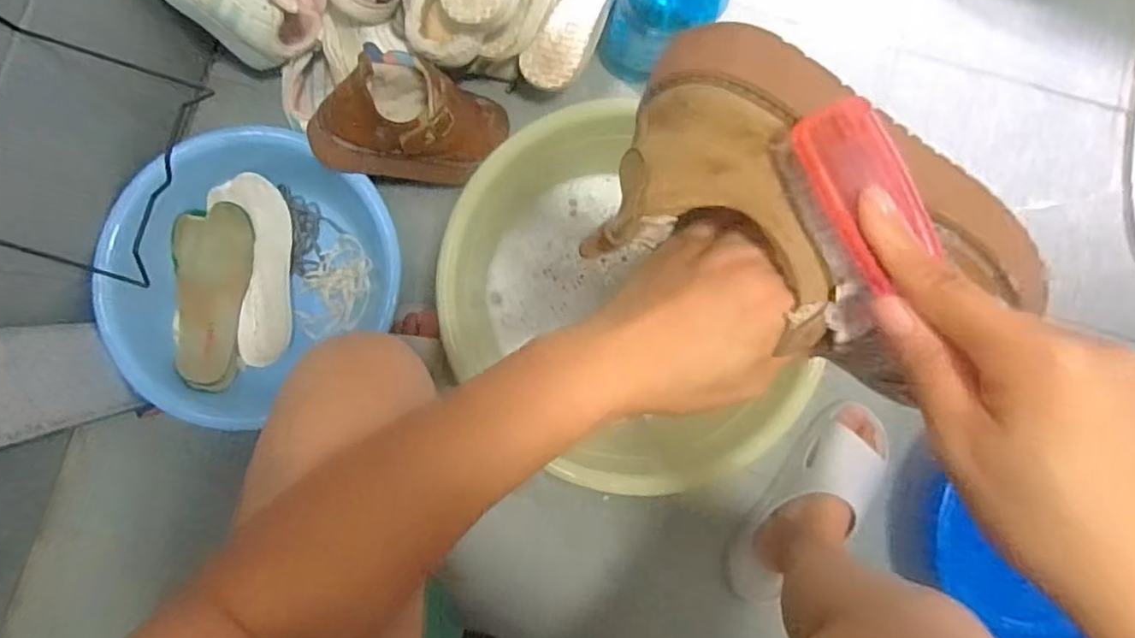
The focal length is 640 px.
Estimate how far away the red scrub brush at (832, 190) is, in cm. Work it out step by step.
Edges: (804, 116), (891, 291)
Physical size parallel to the image plane ≈ 8.2 cm
Size in pixels = sqrt((891 - 804)^2 + (291 - 116)^2) = 195 px
Distance = focal length * physical size / size in pixels = 640 * 8.2 / 195 = 26.9 cm
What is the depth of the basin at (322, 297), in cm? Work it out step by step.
Edges: (89, 279), (401, 279)
Physical size parallel to the image plane ≈ 37.2 cm
Size in pixels = 401 - 89 = 312 px
Distance = focal length * physical size / size in pixels = 640 * 37.2 / 312 = 76.3 cm
